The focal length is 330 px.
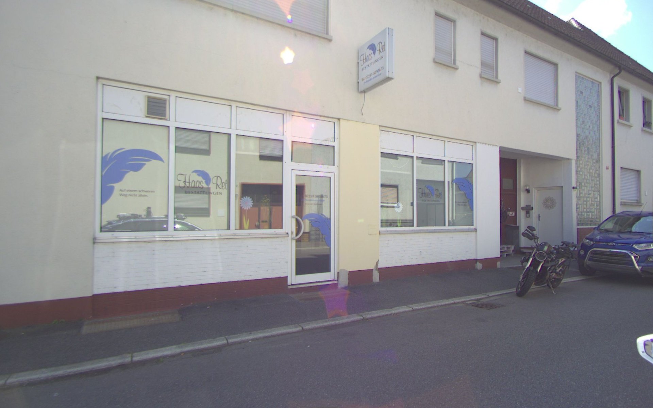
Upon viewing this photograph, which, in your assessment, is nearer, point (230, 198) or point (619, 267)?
point (230, 198)

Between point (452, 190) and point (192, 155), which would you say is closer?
point (192, 155)

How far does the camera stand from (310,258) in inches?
462

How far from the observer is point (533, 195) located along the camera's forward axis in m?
12.6

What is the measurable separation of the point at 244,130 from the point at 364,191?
2732mm

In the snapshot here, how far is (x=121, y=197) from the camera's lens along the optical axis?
5020mm

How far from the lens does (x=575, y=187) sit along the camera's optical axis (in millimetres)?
11794

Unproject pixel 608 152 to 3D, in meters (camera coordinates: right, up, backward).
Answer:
(10.78, 1.99, -12.93)

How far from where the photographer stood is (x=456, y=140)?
343 inches

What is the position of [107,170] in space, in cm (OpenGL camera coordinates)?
(-325, 50, -491)

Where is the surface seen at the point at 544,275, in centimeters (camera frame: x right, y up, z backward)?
(429, -132, -667)

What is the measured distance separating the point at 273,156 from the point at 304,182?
19.8 ft

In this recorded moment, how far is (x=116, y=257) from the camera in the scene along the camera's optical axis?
16.2ft

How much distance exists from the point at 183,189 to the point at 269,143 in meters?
1.74

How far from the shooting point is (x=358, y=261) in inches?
277

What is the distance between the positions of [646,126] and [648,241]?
11.3 metres

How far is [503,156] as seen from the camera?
12614 mm

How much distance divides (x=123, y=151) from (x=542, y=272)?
25.4 feet

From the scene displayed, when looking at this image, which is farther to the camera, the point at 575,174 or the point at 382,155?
the point at 575,174

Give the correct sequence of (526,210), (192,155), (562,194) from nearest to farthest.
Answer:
(192,155), (562,194), (526,210)

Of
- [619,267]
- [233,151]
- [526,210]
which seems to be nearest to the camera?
[233,151]

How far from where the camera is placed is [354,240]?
22.9 feet

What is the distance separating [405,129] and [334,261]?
11.1 ft
